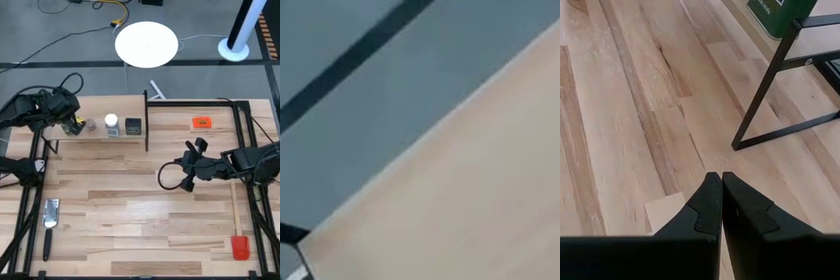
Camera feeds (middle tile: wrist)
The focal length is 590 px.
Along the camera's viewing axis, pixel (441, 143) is 27.0 cm out.
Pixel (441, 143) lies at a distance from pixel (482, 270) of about 6.1 cm.
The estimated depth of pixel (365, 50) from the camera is 170.5 cm.
